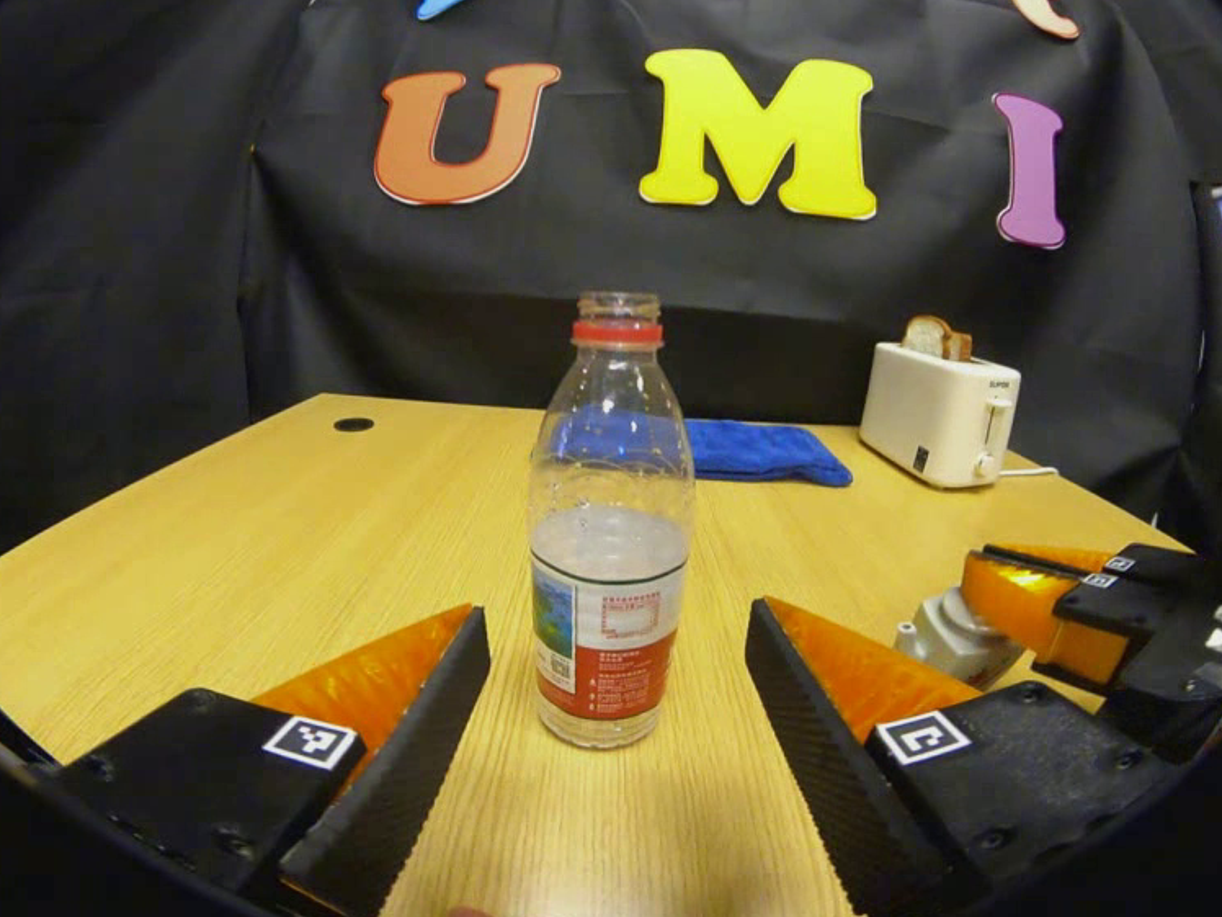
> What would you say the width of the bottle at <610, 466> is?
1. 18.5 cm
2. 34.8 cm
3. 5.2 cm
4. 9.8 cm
3
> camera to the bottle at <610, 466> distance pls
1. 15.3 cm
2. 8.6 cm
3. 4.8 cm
1
